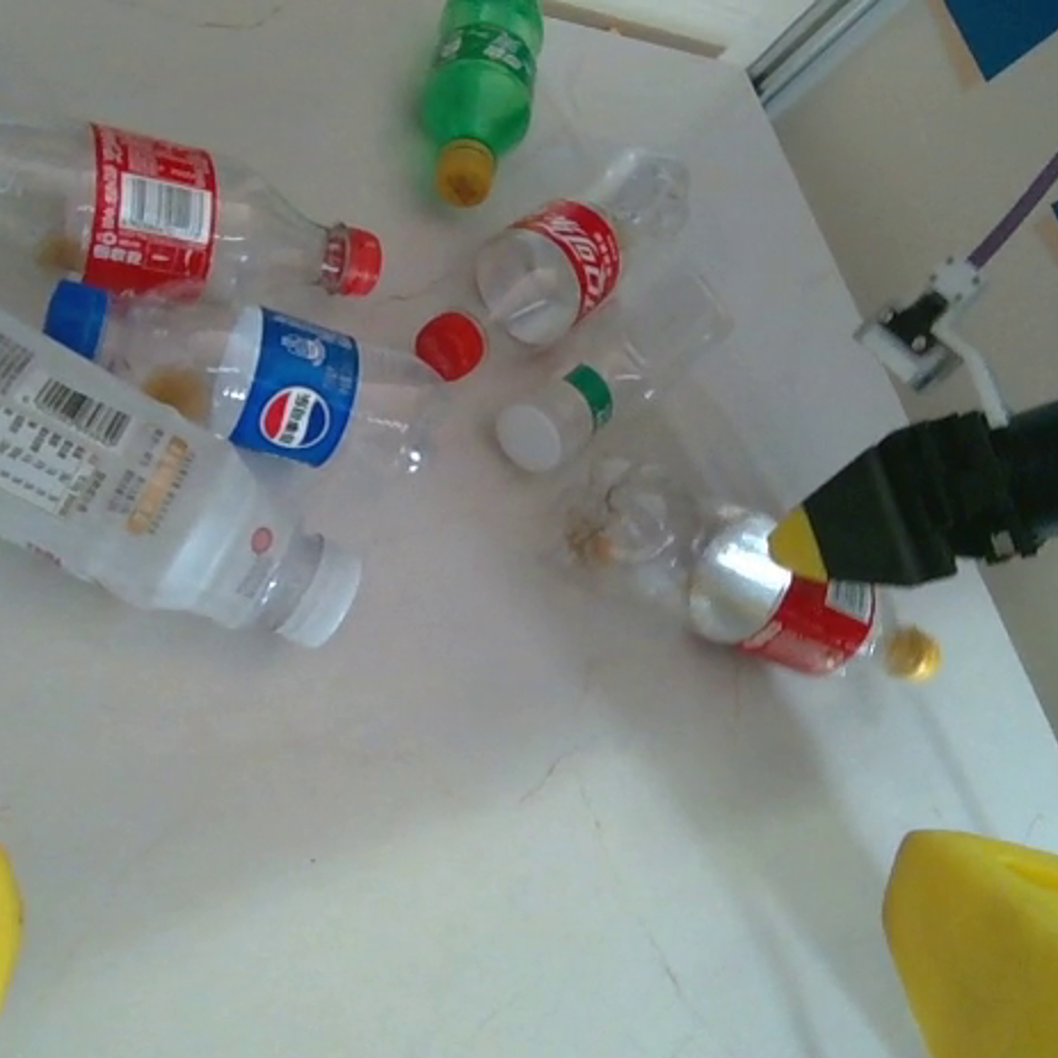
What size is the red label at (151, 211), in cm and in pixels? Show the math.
True size: about 5.6 cm
Opposite edges: (148, 288), (155, 140)
Size in the image = sqrt((155 - 148)^2 + (288 - 140)^2) = 148 px
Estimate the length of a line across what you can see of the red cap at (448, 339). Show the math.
True size: about 3.0 cm
Opposite edges: (430, 321), (475, 366)
Size in the image = sqrt((475 - 430)^2 + (366 - 321)^2) = 64 px
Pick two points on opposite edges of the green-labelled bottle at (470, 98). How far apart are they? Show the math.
True size: about 5.8 cm
Opposite edges: (427, 92), (530, 108)
Size in the image = sqrt((530 - 427)^2 + (108 - 92)^2) = 104 px
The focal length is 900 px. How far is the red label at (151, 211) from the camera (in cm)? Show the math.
Depth = focal length * true size / size in the image = 900 * 5.6 / 148 = 34.1 cm
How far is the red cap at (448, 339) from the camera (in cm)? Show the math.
Depth = focal length * true size / size in the image = 900 * 3.0 / 64 = 42.2 cm
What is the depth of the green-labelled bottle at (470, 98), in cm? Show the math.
Depth = focal length * true size / size in the image = 900 * 5.8 / 104 = 50.2 cm
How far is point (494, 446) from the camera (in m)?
0.46
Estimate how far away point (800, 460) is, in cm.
60.4
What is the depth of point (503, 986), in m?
0.36
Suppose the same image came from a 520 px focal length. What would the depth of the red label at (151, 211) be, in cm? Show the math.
Depth = focal length * true size / size in the image = 520 * 5.6 / 148 = 19.7 cm
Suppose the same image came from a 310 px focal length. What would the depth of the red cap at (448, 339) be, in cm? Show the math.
Depth = focal length * true size / size in the image = 310 * 3.0 / 64 = 14.5 cm
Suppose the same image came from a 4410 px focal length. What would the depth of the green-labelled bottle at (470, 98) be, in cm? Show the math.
Depth = focal length * true size / size in the image = 4410 * 5.8 / 104 = 245.9 cm
